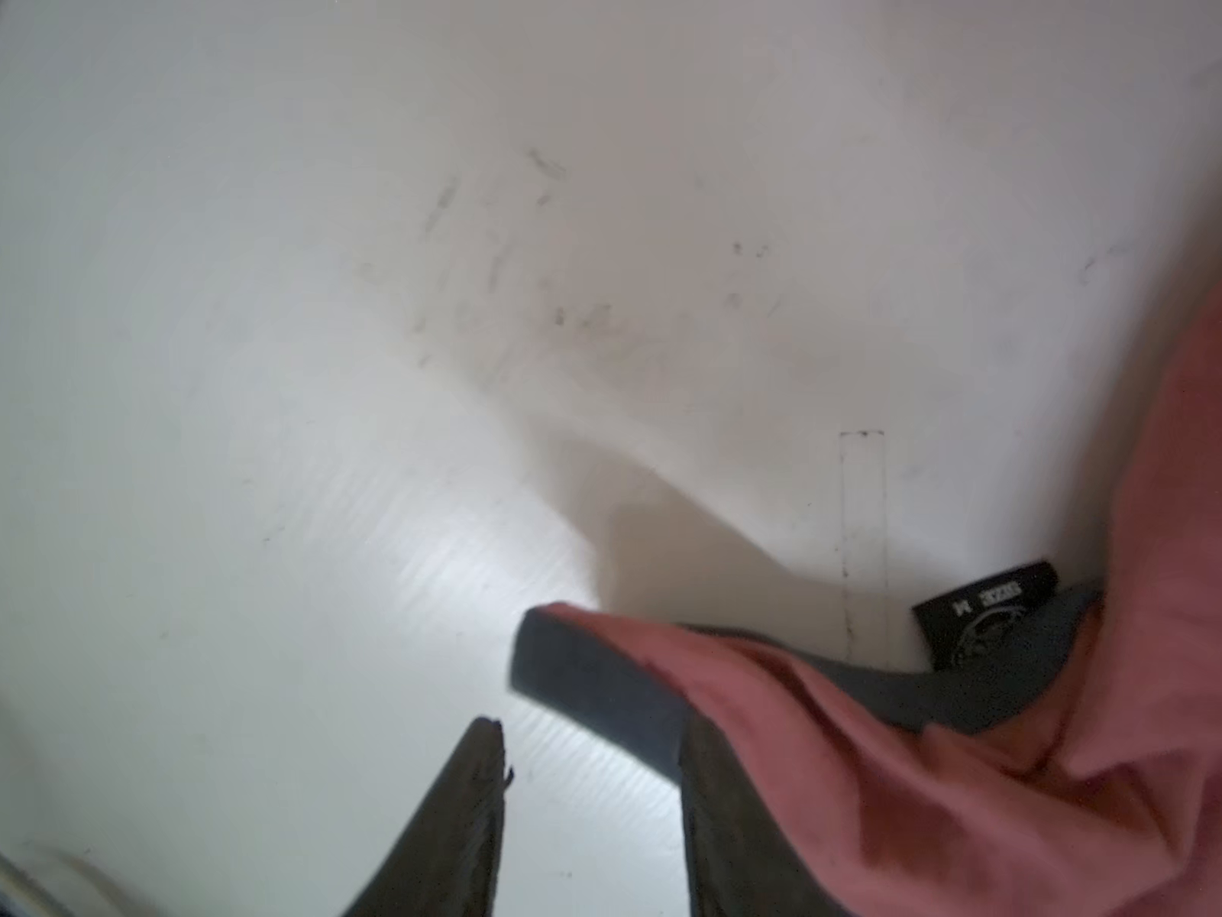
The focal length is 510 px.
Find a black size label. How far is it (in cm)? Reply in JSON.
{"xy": [987, 613], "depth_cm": 14.7}
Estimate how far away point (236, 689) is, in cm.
18.1
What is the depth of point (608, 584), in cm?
16.1
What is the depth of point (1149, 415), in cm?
13.0
